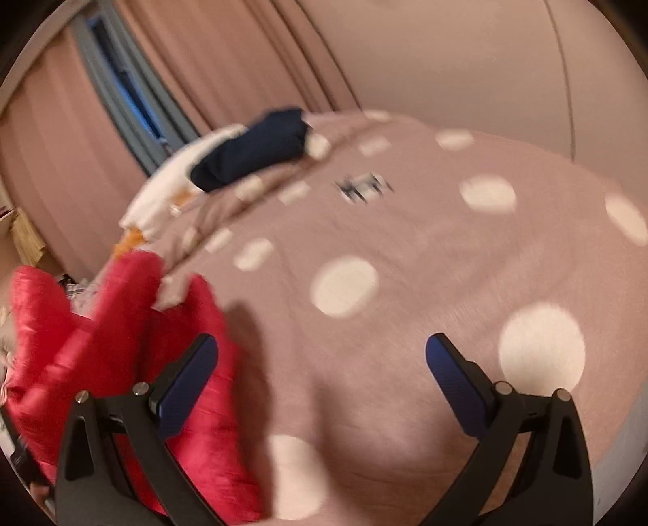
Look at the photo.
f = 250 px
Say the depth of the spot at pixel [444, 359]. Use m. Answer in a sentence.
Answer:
The range from the camera to the spot at pixel [444, 359] is 0.090 m.
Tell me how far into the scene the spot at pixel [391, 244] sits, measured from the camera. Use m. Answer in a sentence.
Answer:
The distance from the camera to the spot at pixel [391, 244] is 0.250 m.
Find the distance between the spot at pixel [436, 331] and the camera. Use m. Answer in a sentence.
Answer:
The scene depth at the spot at pixel [436, 331] is 0.162 m.
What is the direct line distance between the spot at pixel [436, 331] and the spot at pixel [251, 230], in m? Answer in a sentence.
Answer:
Between the spot at pixel [436, 331] and the spot at pixel [251, 230], the distance is 0.384 m.
